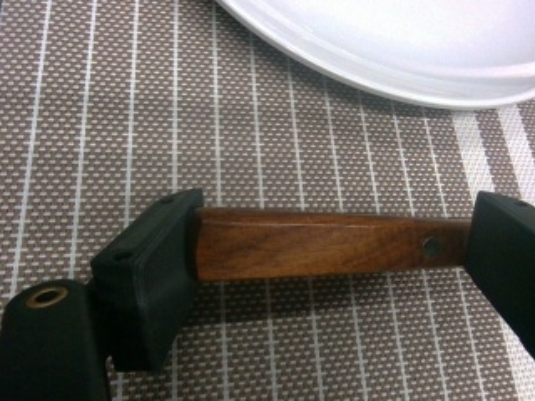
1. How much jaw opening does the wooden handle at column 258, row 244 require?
approx. 1.3 centimetres
